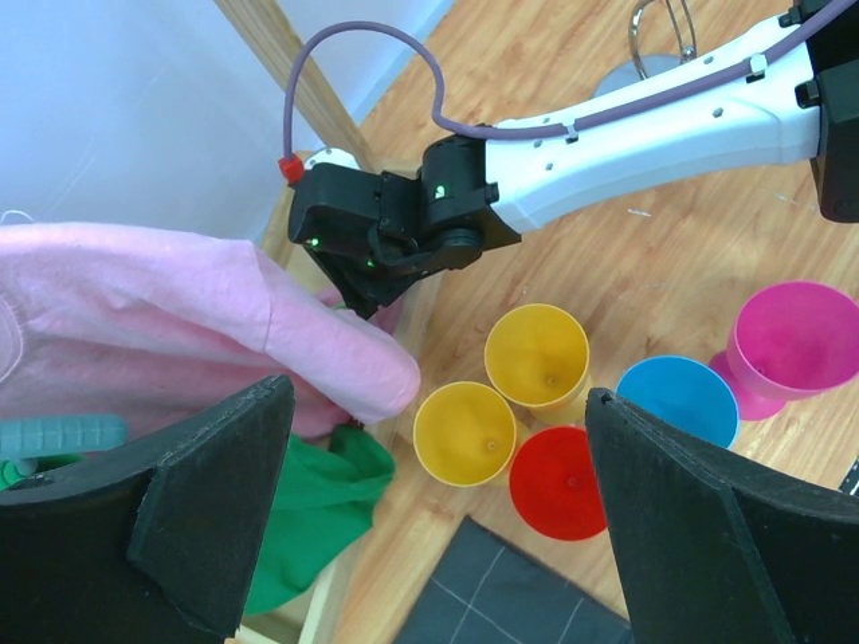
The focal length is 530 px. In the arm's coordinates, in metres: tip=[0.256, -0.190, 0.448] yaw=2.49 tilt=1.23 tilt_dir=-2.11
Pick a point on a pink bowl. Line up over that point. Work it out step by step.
Pink bowl: at (795, 334)
Spot straight below the gripper: (561, 478)
Offset right in the picture ≈ 0.198 m
Offset up in the picture ≈ 0.111 m
Picture right, in the arm's axes = (cos(yaw), sin(yaw)) = (cos(2.49), sin(2.49)) = (-0.795, 0.606)
Picture up, in the arm's axes = (-sin(yaw), cos(yaw)) = (-0.606, -0.795)
Move = offset right × picture right + offset up × picture up = 0.198 × (-0.795, 0.606) + 0.111 × (-0.606, -0.795) = (-0.225, 0.032) m
Target = tip + move = (0.256, -0.190) + (-0.225, 0.032) = (0.031, -0.158) m
Distance to move = √((-0.225)² + 0.032²) = 0.227 m
Already lined up (within 0.02 m)? 0.227 ≥ 0.02, so no
